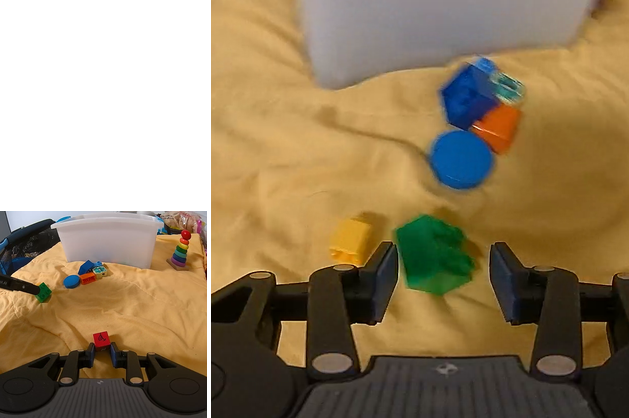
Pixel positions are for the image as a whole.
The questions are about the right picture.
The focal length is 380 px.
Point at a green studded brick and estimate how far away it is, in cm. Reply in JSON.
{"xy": [433, 255], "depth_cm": 16.6}
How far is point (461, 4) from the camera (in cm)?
23.2
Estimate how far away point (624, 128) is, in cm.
26.6
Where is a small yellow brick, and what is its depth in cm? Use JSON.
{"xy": [352, 237], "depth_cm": 17.2}
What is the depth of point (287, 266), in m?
0.17
